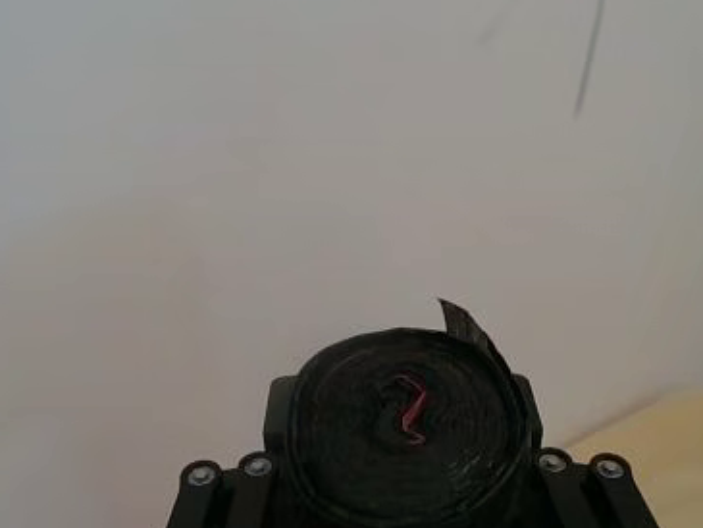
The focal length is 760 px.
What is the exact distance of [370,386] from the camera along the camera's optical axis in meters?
0.148

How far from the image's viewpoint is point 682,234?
1.693ft

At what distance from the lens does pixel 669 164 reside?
0.482m

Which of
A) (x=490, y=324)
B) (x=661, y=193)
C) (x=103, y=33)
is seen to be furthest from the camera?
(x=661, y=193)

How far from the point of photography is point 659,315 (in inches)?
20.87

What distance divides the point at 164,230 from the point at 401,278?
12.6cm

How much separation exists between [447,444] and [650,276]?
1.357 ft

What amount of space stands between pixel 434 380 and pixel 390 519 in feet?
0.101

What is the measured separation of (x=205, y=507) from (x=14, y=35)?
0.177m

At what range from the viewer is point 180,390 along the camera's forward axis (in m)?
0.317

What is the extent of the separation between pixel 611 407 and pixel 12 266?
1.354ft

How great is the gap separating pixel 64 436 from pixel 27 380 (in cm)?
2.9

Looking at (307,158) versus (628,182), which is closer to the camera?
(307,158)

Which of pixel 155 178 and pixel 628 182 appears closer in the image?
pixel 155 178

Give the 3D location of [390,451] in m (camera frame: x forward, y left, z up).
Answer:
(0.138, -0.007, -0.035)

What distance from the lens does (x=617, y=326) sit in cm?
50.3

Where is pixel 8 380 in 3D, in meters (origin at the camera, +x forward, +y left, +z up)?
(0.274, 0.123, -0.042)

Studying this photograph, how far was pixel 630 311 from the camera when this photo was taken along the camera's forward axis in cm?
50.7

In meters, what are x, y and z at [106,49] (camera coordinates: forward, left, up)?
(0.265, 0.082, 0.071)

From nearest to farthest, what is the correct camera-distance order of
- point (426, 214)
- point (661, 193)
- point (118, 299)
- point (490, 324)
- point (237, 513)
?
point (237, 513)
point (118, 299)
point (426, 214)
point (490, 324)
point (661, 193)

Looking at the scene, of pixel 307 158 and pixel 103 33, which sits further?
pixel 307 158

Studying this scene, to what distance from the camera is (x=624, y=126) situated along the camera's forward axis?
44.4 centimetres

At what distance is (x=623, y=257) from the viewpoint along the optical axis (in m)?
0.483
